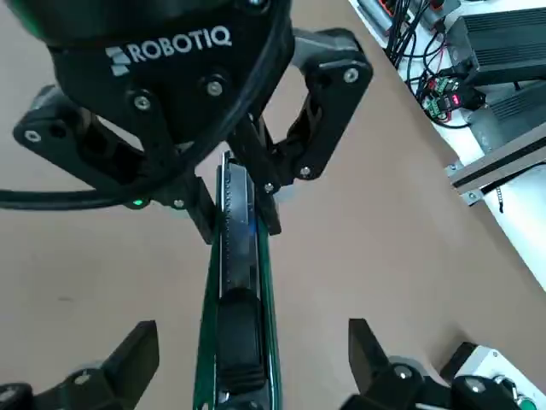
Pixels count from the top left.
The camera sees point (x=510, y=60) at a depth of 24 in.
The camera sees point (x=281, y=277) at a depth of 21 in.
The camera sees point (x=187, y=331) at a depth of 20 in.
The camera sees point (x=316, y=368) at a depth of 20 in.
